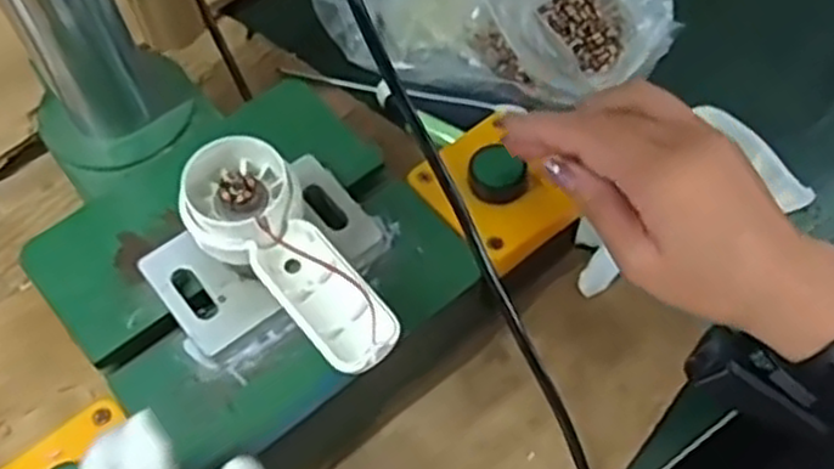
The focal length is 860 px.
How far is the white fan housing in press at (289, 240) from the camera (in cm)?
33.7
